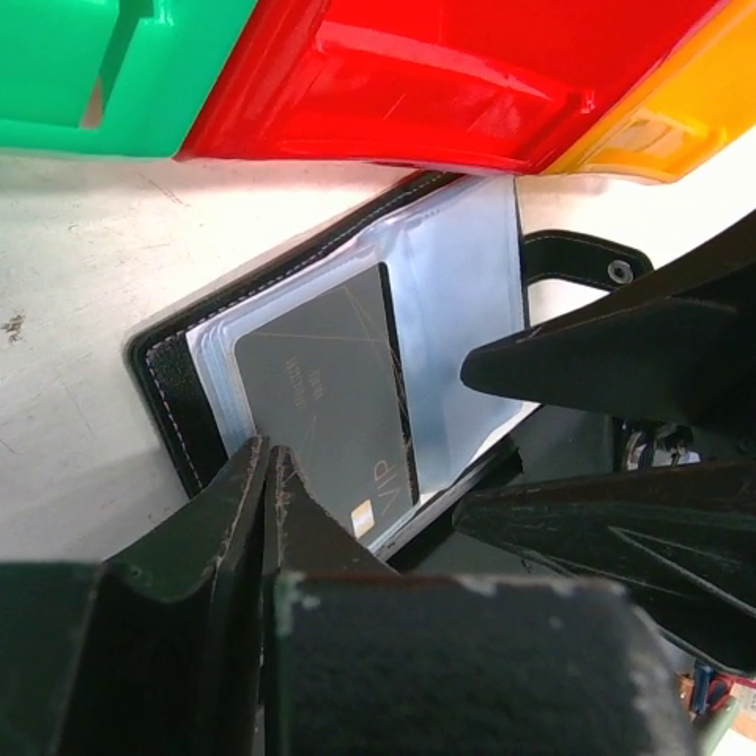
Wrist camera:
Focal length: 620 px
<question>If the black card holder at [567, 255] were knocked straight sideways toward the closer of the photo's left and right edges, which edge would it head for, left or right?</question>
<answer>right</answer>
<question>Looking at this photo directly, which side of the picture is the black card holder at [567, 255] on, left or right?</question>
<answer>right</answer>
